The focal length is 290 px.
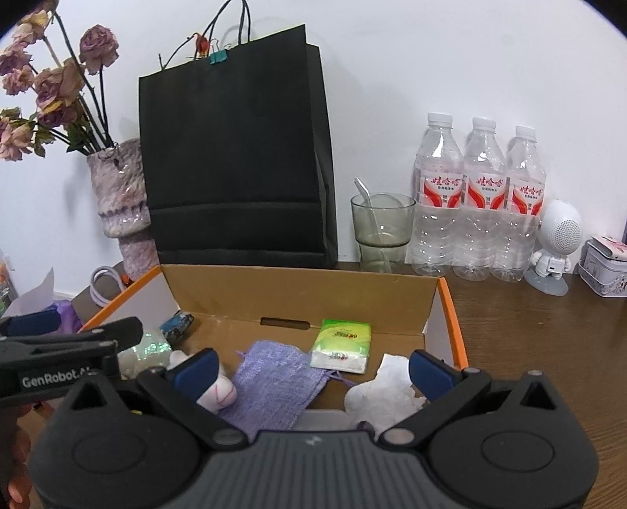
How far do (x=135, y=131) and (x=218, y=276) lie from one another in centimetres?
38.4

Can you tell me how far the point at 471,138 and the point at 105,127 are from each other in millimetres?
531

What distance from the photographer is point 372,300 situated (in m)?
0.29

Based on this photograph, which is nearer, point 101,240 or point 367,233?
point 367,233

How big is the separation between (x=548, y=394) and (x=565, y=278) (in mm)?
452

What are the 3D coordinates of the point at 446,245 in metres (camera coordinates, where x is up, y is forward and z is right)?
(0.051, 0.377, 0.185)

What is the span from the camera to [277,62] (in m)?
0.24

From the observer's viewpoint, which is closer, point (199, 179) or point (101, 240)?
point (199, 179)

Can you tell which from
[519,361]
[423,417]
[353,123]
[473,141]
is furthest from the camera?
[353,123]

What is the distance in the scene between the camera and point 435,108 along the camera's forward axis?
0.33 metres

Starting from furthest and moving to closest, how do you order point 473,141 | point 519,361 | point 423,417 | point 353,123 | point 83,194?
point 83,194 → point 353,123 → point 473,141 → point 519,361 → point 423,417

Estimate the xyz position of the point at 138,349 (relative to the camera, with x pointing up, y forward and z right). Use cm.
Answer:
(-6.2, 22.7, -16.2)

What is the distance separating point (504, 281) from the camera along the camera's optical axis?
37.8 cm

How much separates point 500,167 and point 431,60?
175 mm

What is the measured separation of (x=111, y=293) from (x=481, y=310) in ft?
1.89

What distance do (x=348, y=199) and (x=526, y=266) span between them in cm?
30.4

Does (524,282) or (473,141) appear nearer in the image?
(473,141)

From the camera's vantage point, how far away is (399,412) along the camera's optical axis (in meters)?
0.18

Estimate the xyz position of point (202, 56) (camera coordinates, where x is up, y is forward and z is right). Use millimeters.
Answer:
(307, 286, -154)

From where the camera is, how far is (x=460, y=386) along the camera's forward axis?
7.6 centimetres

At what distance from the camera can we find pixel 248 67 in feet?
0.85

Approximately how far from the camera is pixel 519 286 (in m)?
0.36

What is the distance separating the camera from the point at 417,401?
0.650 ft
